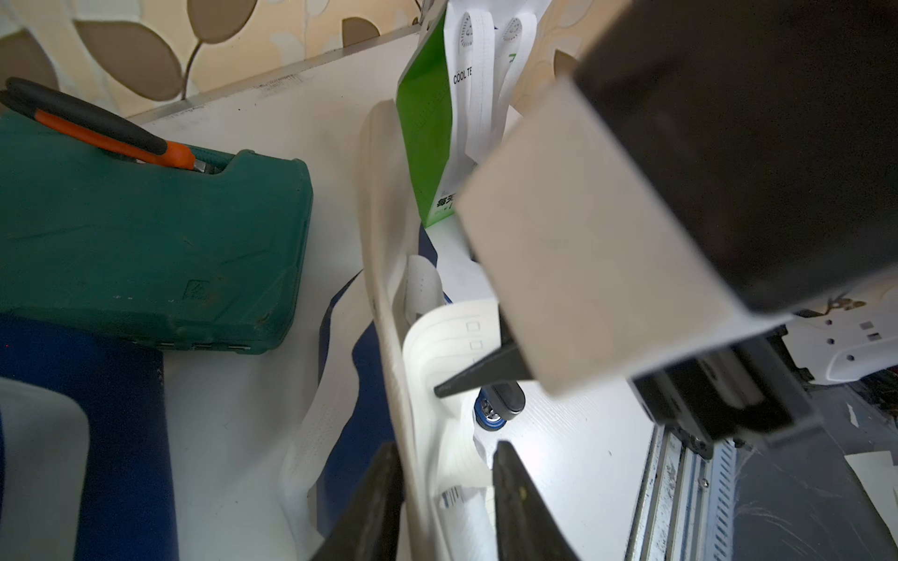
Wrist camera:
Input: How far to the left or right of where the gripper is pointing is the dark green case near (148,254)?
(A) left: 24 centimeters
(B) right: 24 centimeters
Output: (A) left: 24 centimeters
Input: Would a 8 centimeters advance of the TCP along its approach vector fall short of the dark green case?
(A) Yes
(B) No
Output: (A) Yes
